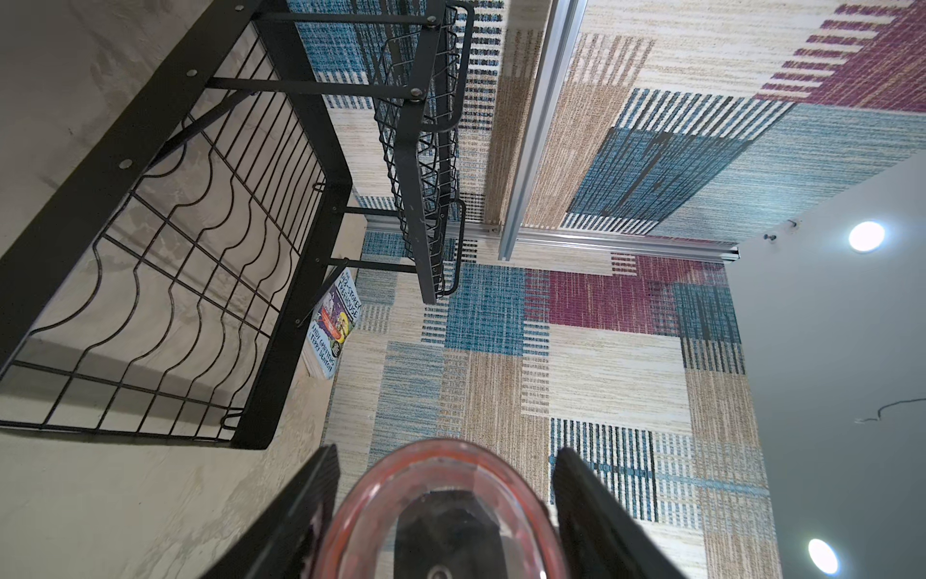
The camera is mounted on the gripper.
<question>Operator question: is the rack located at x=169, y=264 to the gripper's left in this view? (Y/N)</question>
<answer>Y.</answer>
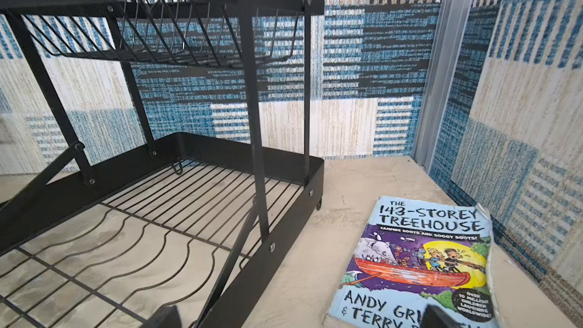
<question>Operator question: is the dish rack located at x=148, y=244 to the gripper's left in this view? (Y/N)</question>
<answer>Y.</answer>
